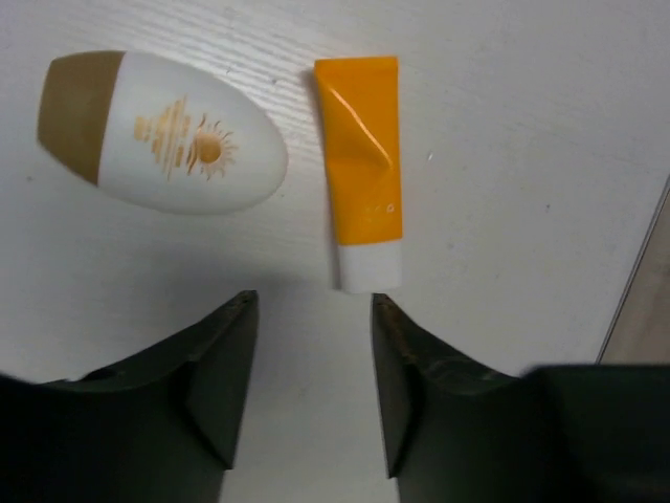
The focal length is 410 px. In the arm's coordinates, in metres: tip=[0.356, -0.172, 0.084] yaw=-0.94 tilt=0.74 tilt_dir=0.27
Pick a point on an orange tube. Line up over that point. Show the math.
Orange tube: at (357, 88)
Where the gripper would land: (277, 262)
Gap right in the picture ≈ 0.036 m
Gap up in the picture ≈ 0.084 m
Picture right, in the arm's axes = (cos(yaw), sin(yaw)) = (cos(-0.94), sin(-0.94)) = (0.590, -0.808)
Picture up, in the arm's axes = (-sin(yaw), cos(yaw)) = (0.808, 0.590)
Move = gap right × picture right + gap up × picture up = 0.036 × (0.590, -0.808) + 0.084 × (0.808, 0.590) = (0.089, 0.020) m
Goal = tip + move = (0.356, -0.172) + (0.089, 0.020) = (0.445, -0.152) m
Distance to move = √(0.089² + 0.020²) = 0.091 m
Lined up already (within 0.02 m)? 0.091 ≥ 0.02, so no
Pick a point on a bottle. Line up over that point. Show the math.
Bottle: at (169, 138)
Where the gripper would land: (277, 262)
Gap right in the picture ≈ -0.047 m
Gap up in the picture ≈ 0.059 m
Picture right, in the arm's axes = (cos(yaw), sin(yaw)) = (cos(-0.94), sin(-0.94)) = (0.590, -0.808)
Picture up, in the arm's axes = (-sin(yaw), cos(yaw)) = (0.808, 0.590)
Move = gap right × picture right + gap up × picture up = -0.047 × (0.590, -0.808) + 0.059 × (0.808, 0.590) = (0.020, 0.073) m
Goal = tip + move = (0.356, -0.172) + (0.020, 0.073) = (0.376, -0.099) m
Distance to move = √(0.020² + 0.073²) = 0.076 m
Lined up already (within 0.02 m)? 0.076 ≥ 0.02, so no
